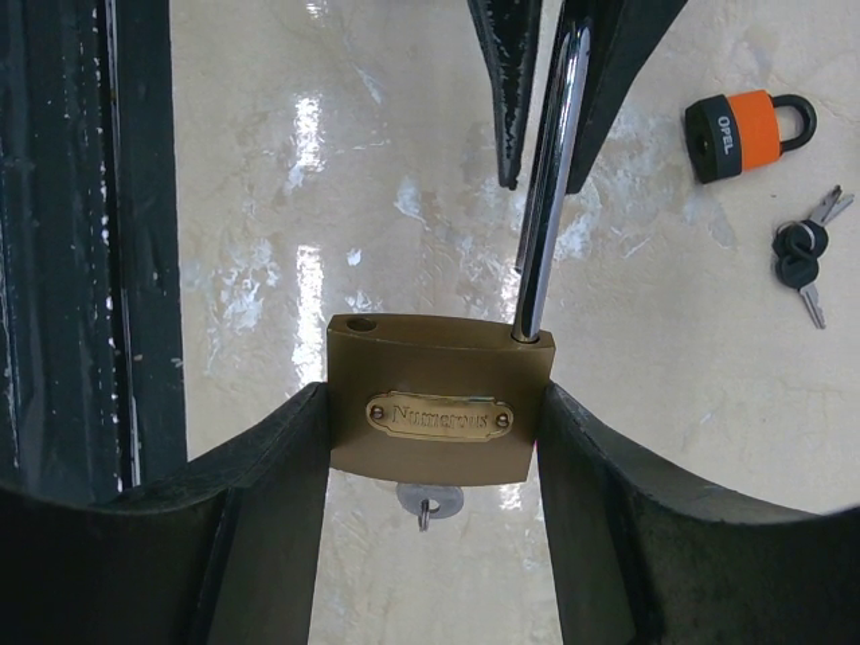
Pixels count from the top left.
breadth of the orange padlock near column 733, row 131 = 4.1 centimeters
